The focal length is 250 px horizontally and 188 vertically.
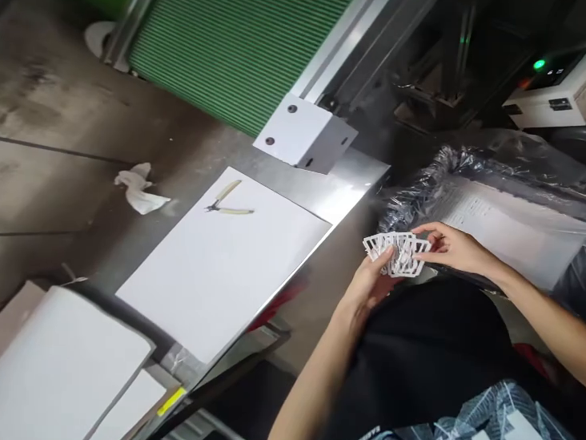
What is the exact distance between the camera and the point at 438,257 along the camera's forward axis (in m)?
0.34

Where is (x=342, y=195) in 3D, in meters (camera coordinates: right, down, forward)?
(0.099, -0.069, 0.544)

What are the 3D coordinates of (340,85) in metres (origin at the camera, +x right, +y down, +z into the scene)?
(0.055, -0.226, 0.319)

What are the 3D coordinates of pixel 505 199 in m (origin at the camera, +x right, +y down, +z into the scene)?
(0.597, -0.080, 0.585)

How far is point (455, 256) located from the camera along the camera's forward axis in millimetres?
320

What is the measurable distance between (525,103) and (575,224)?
1.622ft

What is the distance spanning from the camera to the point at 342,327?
377 mm

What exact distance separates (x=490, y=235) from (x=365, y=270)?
51.0cm

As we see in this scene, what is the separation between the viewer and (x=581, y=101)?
0.40m

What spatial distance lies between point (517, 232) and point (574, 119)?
436 millimetres

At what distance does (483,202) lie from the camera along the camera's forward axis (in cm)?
61.0

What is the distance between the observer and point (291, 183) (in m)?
0.60

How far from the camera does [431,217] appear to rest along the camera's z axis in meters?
0.70

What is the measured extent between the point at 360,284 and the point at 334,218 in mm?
217

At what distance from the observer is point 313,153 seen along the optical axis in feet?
1.15

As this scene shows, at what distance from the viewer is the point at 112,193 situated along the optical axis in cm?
87.9

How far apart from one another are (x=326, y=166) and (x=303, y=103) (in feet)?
0.36
